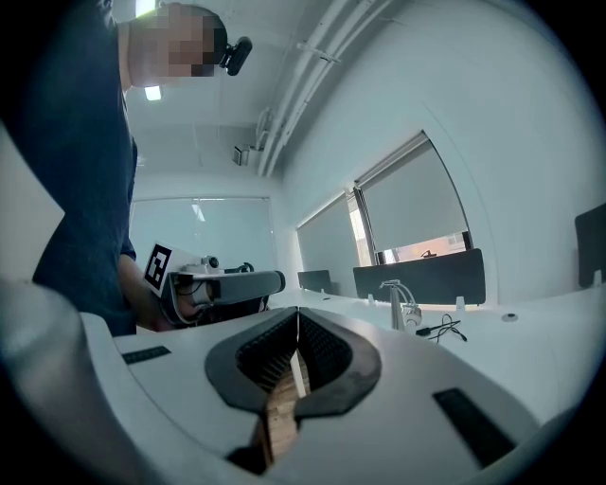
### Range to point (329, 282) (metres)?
1.38 m, roughly.

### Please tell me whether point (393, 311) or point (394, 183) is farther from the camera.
Probably point (394, 183).

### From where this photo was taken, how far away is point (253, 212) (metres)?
The camera is 2.34 m from point (253, 212).

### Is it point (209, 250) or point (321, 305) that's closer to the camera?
point (321, 305)

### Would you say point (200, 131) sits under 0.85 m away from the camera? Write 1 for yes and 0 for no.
0

